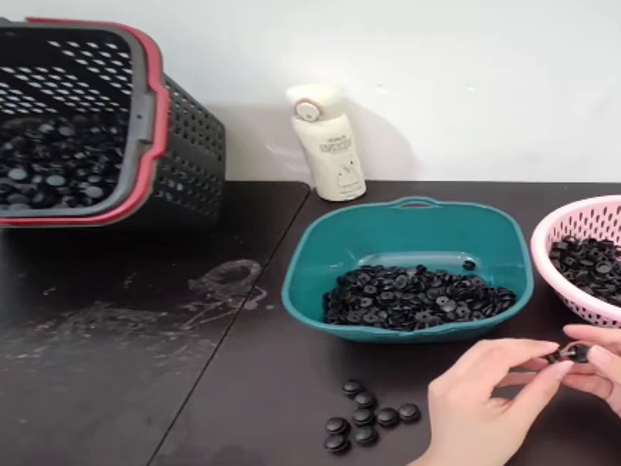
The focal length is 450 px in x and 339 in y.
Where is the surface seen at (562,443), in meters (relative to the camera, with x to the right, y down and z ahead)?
(0.194, 0.227, 0.303)

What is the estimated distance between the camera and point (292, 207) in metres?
0.68

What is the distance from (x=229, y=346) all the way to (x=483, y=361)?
0.28 meters

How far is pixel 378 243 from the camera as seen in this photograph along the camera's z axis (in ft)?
1.68

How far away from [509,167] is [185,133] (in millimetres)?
408

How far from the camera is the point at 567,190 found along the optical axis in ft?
1.95

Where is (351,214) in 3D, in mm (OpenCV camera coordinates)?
(44, -26, 502)

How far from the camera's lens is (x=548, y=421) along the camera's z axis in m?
0.33

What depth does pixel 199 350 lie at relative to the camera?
0.48m

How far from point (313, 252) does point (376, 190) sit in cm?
26.8

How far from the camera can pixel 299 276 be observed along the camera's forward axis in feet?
1.42

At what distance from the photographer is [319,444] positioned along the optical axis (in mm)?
352

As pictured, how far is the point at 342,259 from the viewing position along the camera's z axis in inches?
19.52

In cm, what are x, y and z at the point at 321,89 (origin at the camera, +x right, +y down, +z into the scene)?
(1.7, -20.9, 55.3)

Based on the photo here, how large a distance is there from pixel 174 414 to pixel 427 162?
525mm

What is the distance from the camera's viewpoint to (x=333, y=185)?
2.104ft
